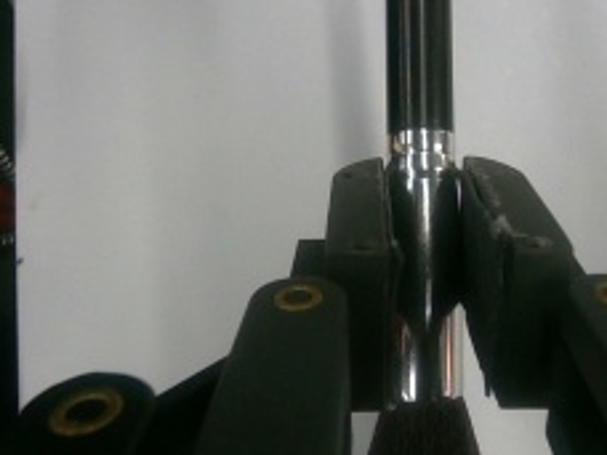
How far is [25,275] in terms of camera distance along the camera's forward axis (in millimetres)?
208

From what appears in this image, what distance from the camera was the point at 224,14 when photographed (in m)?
0.21

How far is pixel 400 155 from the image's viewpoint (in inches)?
3.42

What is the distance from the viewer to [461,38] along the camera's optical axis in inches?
7.46

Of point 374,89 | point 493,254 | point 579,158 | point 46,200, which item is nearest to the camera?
point 493,254

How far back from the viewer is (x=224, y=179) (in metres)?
0.20

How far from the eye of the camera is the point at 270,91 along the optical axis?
20.2 cm

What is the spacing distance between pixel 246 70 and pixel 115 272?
8.1 cm

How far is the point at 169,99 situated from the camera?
0.21 meters

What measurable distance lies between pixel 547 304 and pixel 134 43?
0.635 ft

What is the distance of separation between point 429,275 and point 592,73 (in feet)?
0.43

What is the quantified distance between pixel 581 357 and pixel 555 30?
0.501ft

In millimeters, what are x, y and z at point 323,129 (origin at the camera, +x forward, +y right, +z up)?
(193, 7, 33)

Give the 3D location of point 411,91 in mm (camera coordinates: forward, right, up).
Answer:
(86, 16, 20)

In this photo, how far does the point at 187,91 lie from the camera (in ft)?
0.69

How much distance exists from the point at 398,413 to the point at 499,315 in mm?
25

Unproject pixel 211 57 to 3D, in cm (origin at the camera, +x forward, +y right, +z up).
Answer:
(21.2, -3.2, 6.1)

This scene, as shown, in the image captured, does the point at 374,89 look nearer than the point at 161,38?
Yes

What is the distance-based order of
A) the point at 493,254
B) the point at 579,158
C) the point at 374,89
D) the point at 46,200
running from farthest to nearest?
the point at 46,200 → the point at 374,89 → the point at 579,158 → the point at 493,254

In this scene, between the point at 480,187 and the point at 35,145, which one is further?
the point at 35,145

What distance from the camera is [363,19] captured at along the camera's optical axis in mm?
200

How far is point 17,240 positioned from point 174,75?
0.08 meters

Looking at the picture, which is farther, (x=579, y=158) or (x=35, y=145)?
(x=35, y=145)
